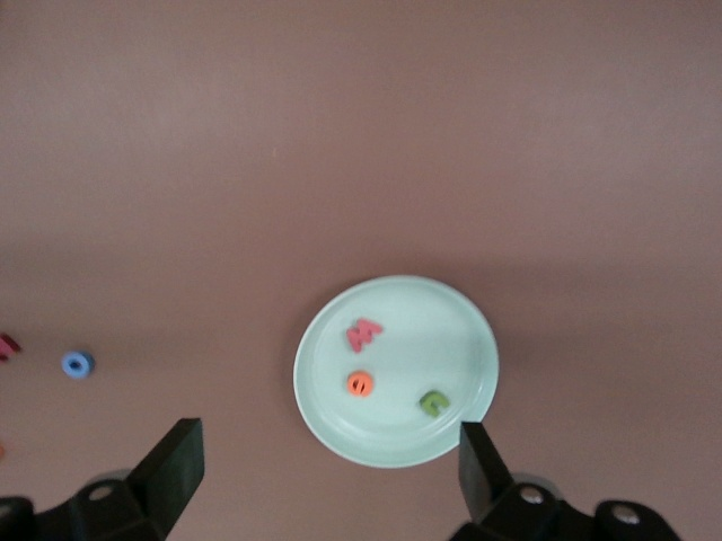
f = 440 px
I'm aiming for the green plate at x=434, y=346: left or right from here?

right

Would moving the gripper 50 cm in its pointing direction leave it still before the green plate at x=434, y=346? Yes or no?

no

